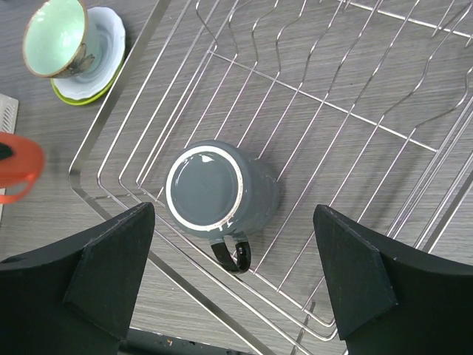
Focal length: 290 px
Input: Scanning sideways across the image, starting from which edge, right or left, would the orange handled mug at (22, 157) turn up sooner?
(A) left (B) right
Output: A
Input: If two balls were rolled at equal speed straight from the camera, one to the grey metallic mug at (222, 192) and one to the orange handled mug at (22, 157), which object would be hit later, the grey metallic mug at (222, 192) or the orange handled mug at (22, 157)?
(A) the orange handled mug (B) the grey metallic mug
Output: A
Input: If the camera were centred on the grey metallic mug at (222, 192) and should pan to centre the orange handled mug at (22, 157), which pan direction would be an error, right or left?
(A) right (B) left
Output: A
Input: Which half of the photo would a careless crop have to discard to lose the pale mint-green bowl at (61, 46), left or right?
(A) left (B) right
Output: A
